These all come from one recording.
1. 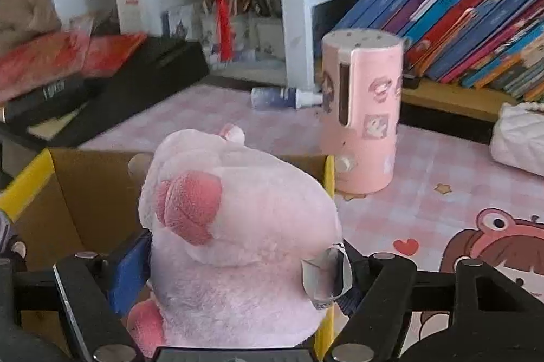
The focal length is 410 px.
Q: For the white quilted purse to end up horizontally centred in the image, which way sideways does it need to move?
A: Left.
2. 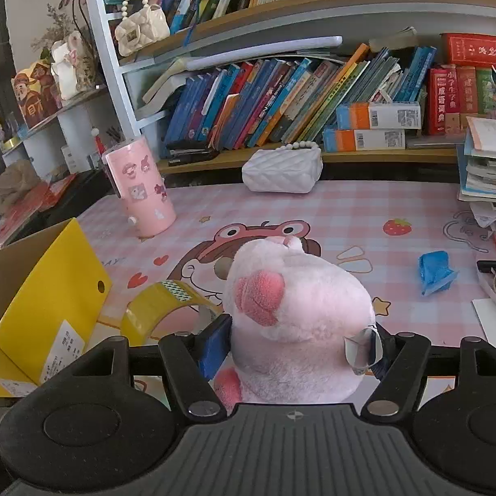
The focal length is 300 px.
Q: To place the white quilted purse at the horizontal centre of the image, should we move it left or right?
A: Right.
